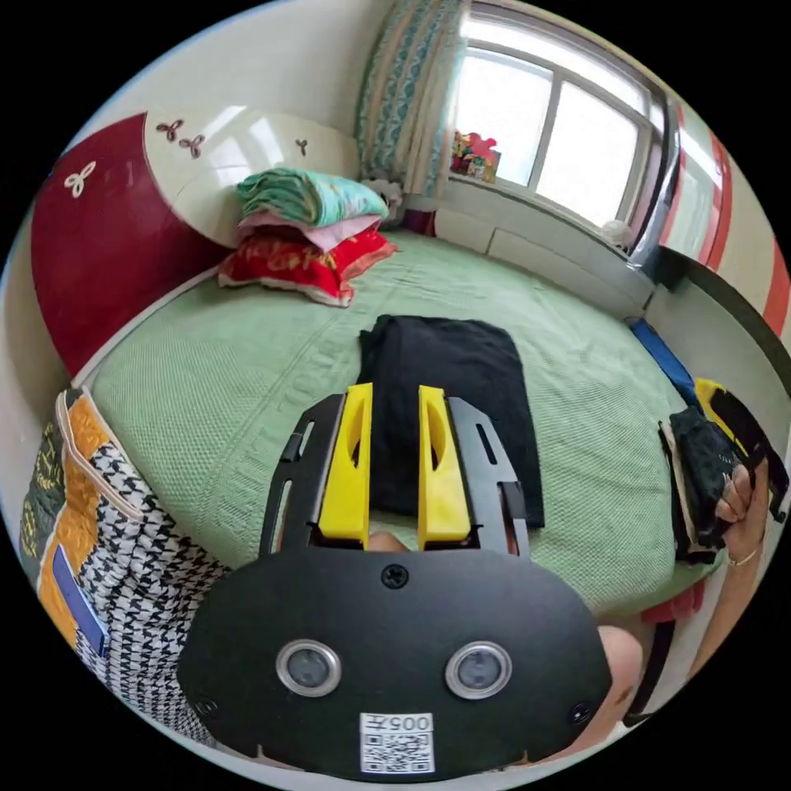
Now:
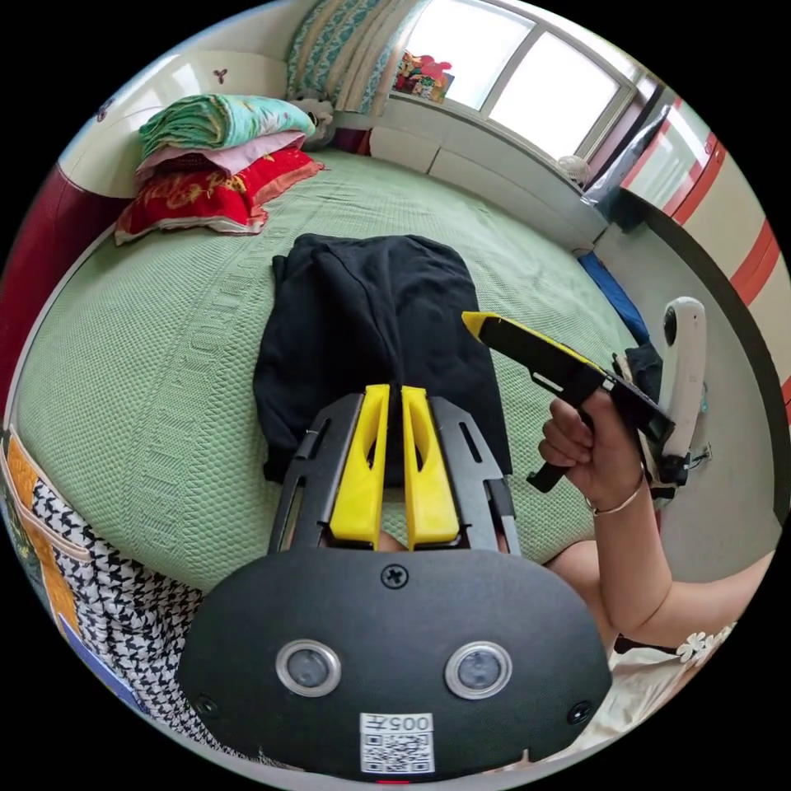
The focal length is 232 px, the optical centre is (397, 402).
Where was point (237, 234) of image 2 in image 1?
[329, 305]
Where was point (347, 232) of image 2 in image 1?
[417, 312]
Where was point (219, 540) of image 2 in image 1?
hidden
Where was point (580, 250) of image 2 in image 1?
[631, 318]
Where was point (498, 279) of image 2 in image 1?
[547, 356]
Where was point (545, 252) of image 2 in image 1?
[596, 325]
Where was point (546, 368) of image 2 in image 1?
moved
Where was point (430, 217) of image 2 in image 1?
[488, 299]
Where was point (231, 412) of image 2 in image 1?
hidden
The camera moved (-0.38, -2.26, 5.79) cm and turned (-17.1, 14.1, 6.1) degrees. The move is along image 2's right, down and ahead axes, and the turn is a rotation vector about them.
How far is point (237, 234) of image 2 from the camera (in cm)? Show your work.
Match in image 1: (329, 305)
Lens distortion: too large to triangulate
Depth by eye ≈ 26.4 cm
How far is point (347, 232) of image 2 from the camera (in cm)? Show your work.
Match in image 1: (417, 312)
Lens distortion: too large to triangulate
Depth by eye ≈ 33.5 cm
